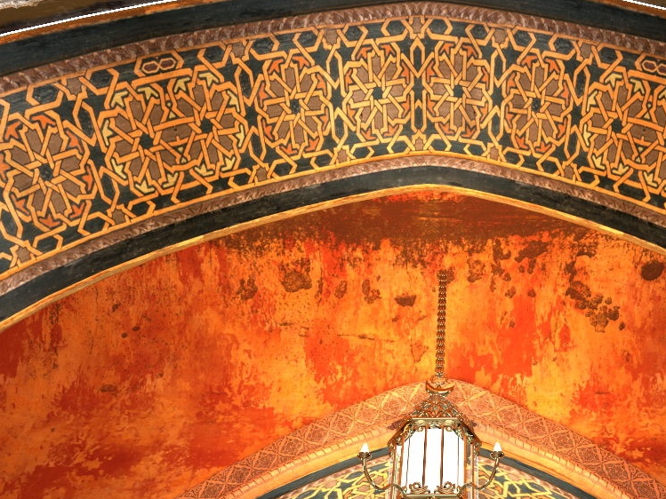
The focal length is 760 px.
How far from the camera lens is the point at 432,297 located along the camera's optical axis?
545cm

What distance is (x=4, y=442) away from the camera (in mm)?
5639

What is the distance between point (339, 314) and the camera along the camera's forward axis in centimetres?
558

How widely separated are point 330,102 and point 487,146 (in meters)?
0.79

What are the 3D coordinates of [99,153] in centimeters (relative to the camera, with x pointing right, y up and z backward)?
(-93, 39, -334)

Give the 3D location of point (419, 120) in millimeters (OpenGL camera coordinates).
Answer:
(414, 633, -3717)

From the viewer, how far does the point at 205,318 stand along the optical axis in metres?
5.73

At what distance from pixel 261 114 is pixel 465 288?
2.43 meters

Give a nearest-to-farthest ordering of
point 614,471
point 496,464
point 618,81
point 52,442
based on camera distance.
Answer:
point 618,81
point 496,464
point 614,471
point 52,442

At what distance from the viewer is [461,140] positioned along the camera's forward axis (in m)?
3.72

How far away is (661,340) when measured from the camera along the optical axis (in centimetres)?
518

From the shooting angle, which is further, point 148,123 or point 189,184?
point 189,184

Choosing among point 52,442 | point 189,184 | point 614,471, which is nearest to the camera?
point 189,184

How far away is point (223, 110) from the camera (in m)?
3.46

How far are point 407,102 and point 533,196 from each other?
0.78 m

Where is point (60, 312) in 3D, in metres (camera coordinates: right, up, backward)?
(-1.89, -0.46, -5.89)

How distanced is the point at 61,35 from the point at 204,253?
2.69 meters

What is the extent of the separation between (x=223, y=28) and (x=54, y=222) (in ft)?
3.43

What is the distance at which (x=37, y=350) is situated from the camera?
5.89 m

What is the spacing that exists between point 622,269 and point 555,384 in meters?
0.96

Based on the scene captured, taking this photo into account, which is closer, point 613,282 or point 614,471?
point 614,471

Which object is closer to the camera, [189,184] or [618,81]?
[618,81]

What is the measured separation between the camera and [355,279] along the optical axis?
5.51 metres
